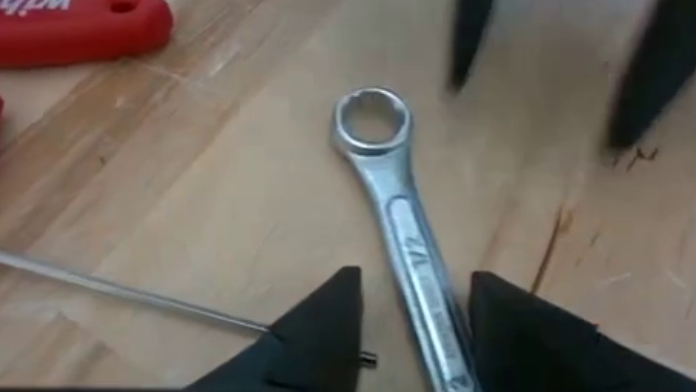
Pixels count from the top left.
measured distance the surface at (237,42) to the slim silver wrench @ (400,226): 7.6 centimetres
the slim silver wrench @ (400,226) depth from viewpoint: 11.9 centimetres
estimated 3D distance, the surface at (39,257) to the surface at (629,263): 14.2 centimetres
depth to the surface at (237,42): 15.0 centimetres
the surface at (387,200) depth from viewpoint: 12.3 centimetres
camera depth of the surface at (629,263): 11.8 centimetres
